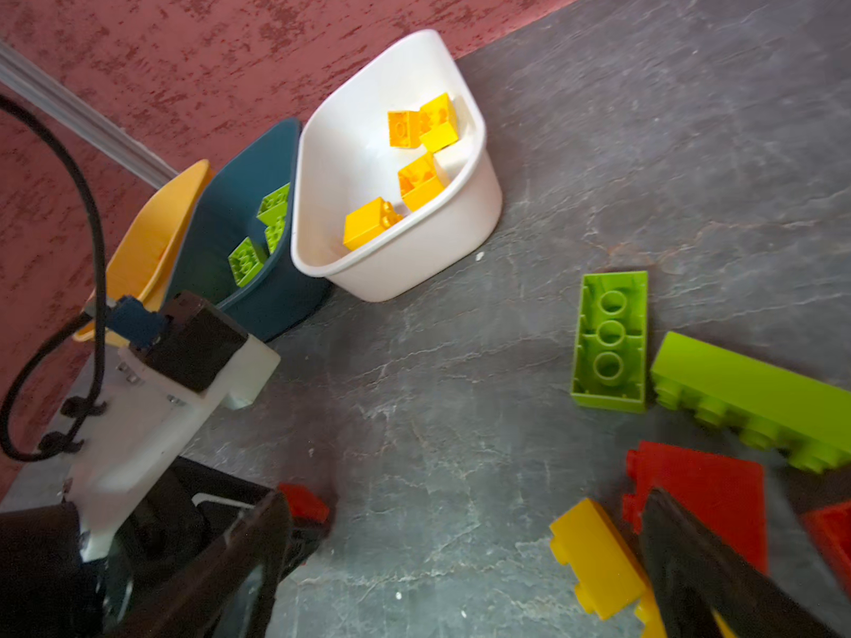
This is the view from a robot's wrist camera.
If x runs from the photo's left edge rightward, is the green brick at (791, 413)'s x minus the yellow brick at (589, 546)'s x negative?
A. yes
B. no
B
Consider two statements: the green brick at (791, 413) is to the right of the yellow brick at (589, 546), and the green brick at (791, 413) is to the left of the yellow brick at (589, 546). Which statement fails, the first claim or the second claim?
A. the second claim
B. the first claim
A
